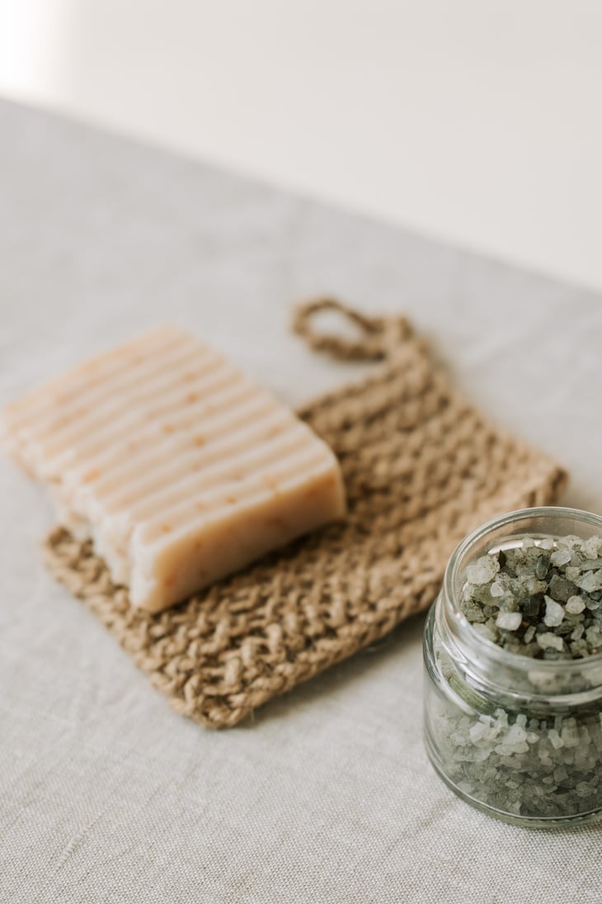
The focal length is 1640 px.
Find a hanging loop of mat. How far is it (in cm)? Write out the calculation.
Pixel: (350, 347)
Endpoints: (293, 321), (407, 338)
Size in pixels = √((407 − 293)² + (338 − 321)²) = 115 px
Actual size ≈ 3.6 cm
Depth = focal length × actual size ÷ size in pixels = 1640 × 3.6 ÷ 115 = 51.3 cm
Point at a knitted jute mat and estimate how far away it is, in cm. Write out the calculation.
Pixel: (337, 563)
Endpoints: (157, 686), (478, 415)
Size in pixels = √((478 − 157)² + (686 − 415)²) = 420 px
Actual size ≈ 11.4 cm
Depth = focal length × actual size ÷ size in pixels = 1640 × 11.4 ÷ 420 = 44.5 cm
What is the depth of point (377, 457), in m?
0.469
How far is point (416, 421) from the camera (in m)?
0.476
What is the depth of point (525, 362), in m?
0.506
